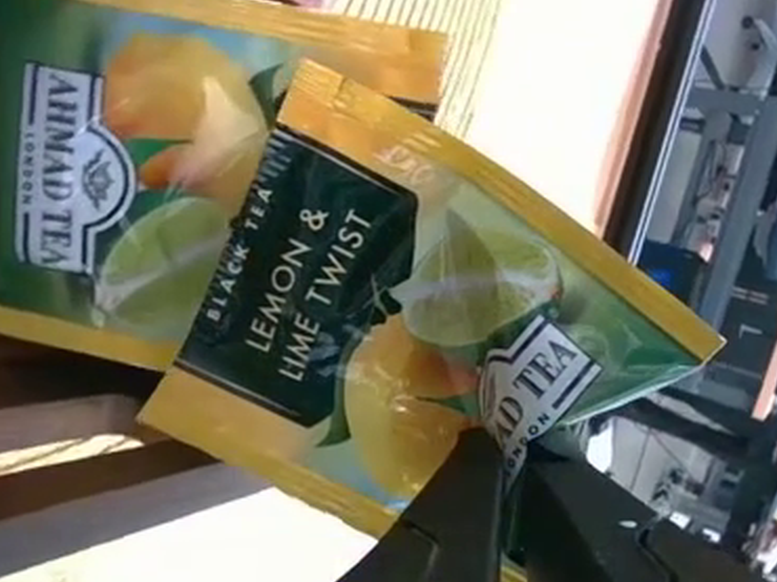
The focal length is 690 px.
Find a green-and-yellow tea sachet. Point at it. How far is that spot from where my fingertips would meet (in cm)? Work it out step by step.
Where the fingertips would meet: at (523, 473), depth: about 10.9 cm
Green-and-yellow tea sachet: at (421, 312), depth: about 10.2 cm
Ahead = object depth - fingertip depth = 10.2 - 10.9 = -0.7 cm
Right of the fingertips: about -1.6 cm
Down from the fingertips: about -2.5 cm
Total distance = sqrt(ahead^2 + right^2 + down^2) = sqrt((-0.7)^2 + (-1.6)^2 + (-2.5)^2) = 3.0 cm
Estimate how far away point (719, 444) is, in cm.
325.1
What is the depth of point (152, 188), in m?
0.12
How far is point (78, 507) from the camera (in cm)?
9.3
